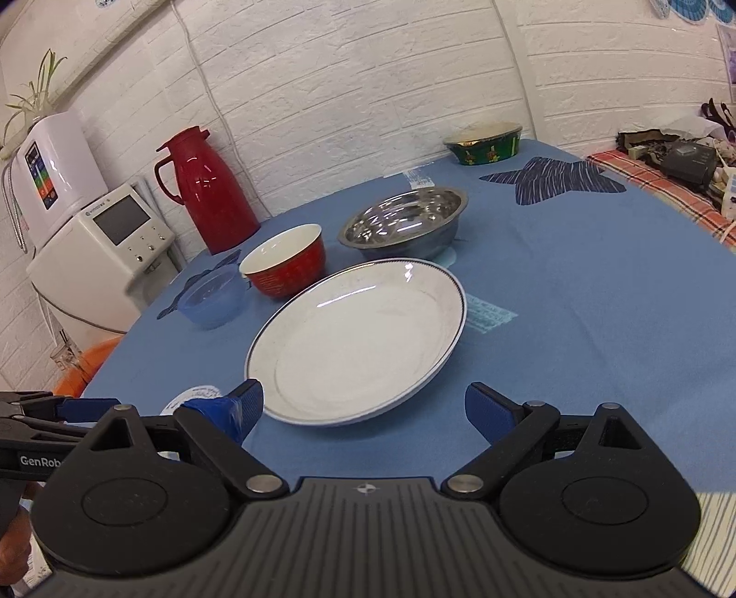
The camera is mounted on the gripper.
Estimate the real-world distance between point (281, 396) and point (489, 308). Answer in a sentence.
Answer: Point (281, 396) and point (489, 308) sit about 6.7 inches from each other.
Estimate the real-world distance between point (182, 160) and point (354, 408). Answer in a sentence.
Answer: Point (182, 160) and point (354, 408) sit about 27.6 inches from each other.
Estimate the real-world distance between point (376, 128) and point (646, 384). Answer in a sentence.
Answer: Point (376, 128) and point (646, 384) sit about 27.6 inches from each other.
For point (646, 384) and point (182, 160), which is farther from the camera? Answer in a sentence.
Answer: Seen from the camera, of point (646, 384) and point (182, 160) the further one is point (182, 160).
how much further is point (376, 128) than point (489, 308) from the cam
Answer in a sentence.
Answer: From the viewpoint, point (376, 128) is farther than point (489, 308) by approximately 16.9 inches.
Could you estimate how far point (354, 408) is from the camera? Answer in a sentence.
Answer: The distance between the camera and point (354, 408) comes out to 8.2 inches.
